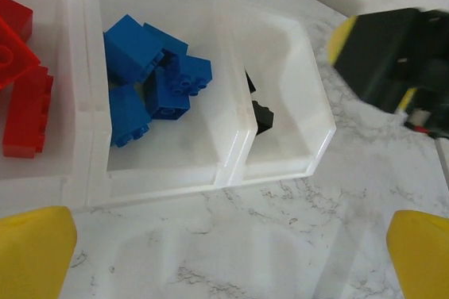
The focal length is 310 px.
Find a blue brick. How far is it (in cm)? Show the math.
Location: (189, 73)
Edges: (167, 75), (211, 75)
Size in the image = 211 - 167 = 44 px
Actual size ~ 4.0 cm
Depth = focal length * actual size / size in the image = 310 * 4.0 / 44 = 28.2 cm
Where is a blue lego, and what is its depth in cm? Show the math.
Location: (130, 119)
Edges: (129, 85), (131, 139)
Size in the image = sqrt((131 - 129)**2 + (139 - 85)**2) = 54 px
Actual size ~ 4.7 cm
Depth = focal length * actual size / size in the image = 310 * 4.7 / 54 = 27.0 cm
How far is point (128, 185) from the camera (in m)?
0.233
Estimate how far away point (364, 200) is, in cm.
44.2
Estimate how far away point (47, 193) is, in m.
0.218
